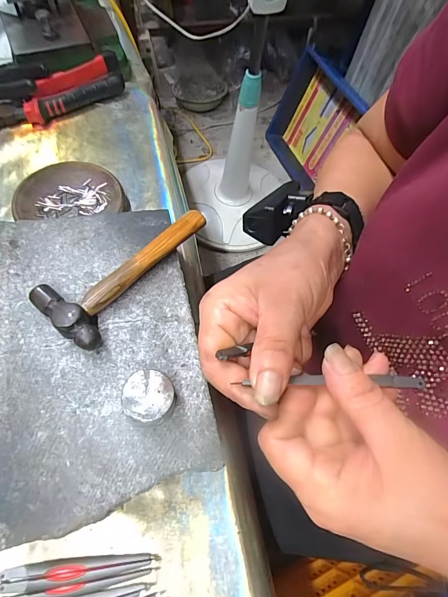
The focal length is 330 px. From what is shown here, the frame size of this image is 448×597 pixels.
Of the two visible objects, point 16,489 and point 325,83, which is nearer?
point 16,489

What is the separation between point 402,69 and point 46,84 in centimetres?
40.4

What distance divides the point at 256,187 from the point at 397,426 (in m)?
1.064

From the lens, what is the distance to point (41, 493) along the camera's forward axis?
0.641 feet

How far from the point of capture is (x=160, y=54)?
1.444 metres

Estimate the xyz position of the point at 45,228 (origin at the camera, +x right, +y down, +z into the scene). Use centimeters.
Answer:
(-15.8, -6.1, 29.1)

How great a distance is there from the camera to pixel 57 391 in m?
0.226

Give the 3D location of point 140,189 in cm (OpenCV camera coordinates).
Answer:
(-10.0, -12.7, 39.9)

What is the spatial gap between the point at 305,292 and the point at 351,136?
0.745 ft

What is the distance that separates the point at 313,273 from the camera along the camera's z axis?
0.651ft

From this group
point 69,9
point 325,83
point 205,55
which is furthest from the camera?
point 205,55

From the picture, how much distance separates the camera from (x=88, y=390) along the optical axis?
0.229 metres

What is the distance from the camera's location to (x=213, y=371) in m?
0.184

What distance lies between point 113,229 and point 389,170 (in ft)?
0.800

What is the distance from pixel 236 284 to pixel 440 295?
11.8 cm

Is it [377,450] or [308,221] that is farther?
[308,221]

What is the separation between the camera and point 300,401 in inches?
7.10

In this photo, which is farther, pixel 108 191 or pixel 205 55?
pixel 205 55

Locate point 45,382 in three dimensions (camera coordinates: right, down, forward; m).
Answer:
(-0.127, 0.060, 0.228)

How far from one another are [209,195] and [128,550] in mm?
944

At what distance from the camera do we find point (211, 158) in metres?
1.208

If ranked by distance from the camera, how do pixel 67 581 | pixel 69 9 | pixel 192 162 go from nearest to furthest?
pixel 67 581 → pixel 69 9 → pixel 192 162

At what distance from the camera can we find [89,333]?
23.1 centimetres
